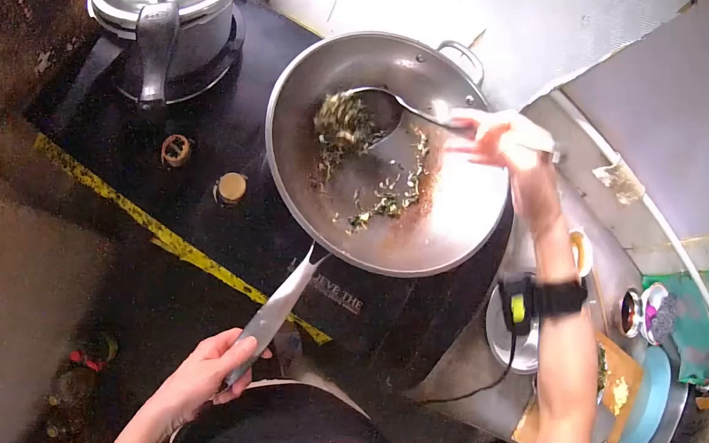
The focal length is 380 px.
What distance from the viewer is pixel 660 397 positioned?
31.72 inches

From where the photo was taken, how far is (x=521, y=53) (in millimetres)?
511

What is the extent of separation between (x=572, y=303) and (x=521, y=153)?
155 mm

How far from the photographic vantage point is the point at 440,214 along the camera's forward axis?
0.56 metres

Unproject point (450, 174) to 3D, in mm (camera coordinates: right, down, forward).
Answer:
(153, -76, 595)

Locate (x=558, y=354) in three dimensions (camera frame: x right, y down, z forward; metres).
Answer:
(0.208, 0.127, 0.326)

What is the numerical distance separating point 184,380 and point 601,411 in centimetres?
83.4

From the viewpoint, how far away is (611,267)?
73.4 cm

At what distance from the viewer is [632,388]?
0.66 metres

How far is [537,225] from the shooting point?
35.0 centimetres

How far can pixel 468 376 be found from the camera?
0.59 metres

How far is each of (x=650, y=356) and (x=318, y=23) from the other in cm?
126.4

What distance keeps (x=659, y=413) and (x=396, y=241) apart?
42.66 inches

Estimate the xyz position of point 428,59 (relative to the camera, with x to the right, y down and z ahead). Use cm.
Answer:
(11.7, -25.5, 54.9)

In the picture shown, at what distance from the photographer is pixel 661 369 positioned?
826mm

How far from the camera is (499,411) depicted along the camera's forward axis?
0.58m

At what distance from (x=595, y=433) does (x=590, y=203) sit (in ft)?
1.68
